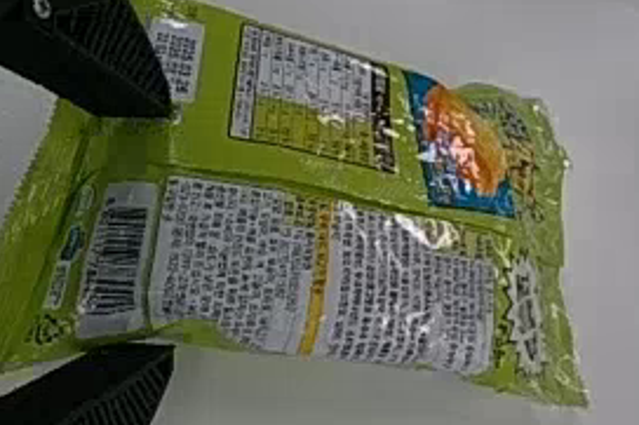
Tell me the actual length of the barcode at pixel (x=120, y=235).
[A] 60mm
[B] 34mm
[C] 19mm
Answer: B
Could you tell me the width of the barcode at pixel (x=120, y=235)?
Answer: 15mm.
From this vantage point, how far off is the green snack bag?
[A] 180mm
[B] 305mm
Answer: A
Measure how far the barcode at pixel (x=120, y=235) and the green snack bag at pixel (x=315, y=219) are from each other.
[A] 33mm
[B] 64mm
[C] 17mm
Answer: B
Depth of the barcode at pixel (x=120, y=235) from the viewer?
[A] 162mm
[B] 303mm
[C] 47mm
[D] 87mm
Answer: A
